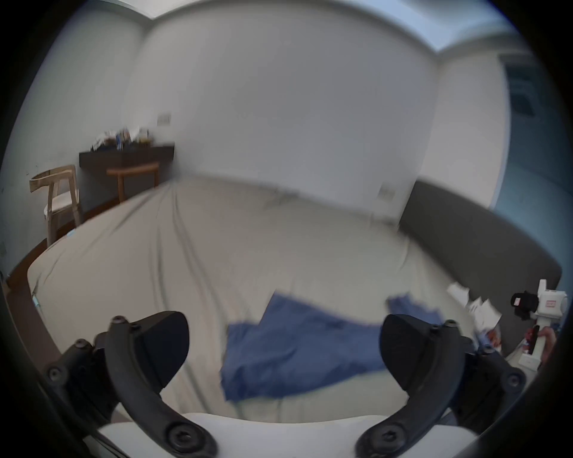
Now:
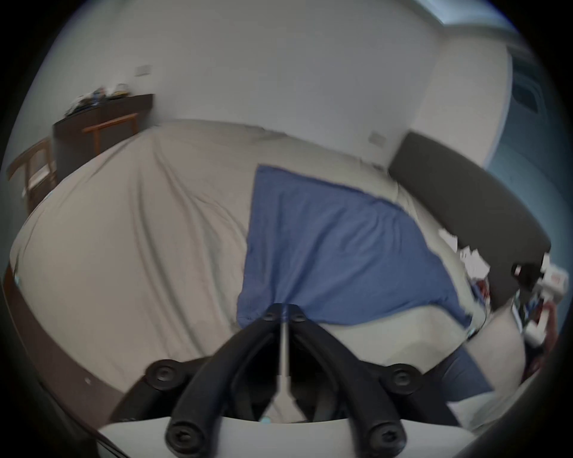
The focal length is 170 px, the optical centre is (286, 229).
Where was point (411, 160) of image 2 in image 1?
[420, 211]
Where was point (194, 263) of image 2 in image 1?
[207, 339]
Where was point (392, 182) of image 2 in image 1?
[402, 240]
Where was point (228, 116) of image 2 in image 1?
[244, 176]
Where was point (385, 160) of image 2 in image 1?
[395, 213]
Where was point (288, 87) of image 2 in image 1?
[299, 148]
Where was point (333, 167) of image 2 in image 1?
[342, 231]
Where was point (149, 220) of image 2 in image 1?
[168, 294]
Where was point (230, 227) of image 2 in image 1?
[239, 309]
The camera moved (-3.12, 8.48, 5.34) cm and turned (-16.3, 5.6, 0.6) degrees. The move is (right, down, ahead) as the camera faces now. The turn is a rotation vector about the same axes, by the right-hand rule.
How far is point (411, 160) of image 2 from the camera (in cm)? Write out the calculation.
Match in image 1: (420, 211)
Lens distortion: too large to triangulate
Estimated depth: about 109.6 cm
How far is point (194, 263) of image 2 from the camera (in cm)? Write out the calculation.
Match in image 1: (207, 339)
Lens distortion: too large to triangulate
Estimated depth: about 25.3 cm
